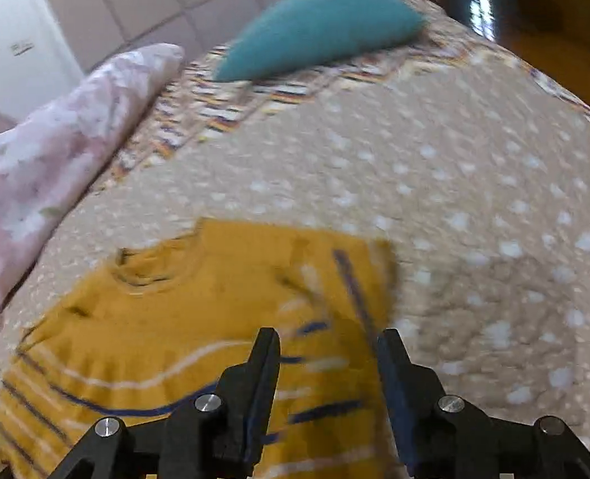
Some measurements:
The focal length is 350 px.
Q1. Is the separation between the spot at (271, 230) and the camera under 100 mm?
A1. No.

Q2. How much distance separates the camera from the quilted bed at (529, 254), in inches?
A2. 7.2 in.

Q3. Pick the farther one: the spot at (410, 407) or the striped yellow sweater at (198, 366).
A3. The striped yellow sweater at (198, 366).

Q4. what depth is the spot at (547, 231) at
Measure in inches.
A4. 7.3 in.

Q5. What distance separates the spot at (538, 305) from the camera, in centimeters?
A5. 15.9 cm.

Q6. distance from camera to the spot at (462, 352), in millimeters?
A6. 164 mm.

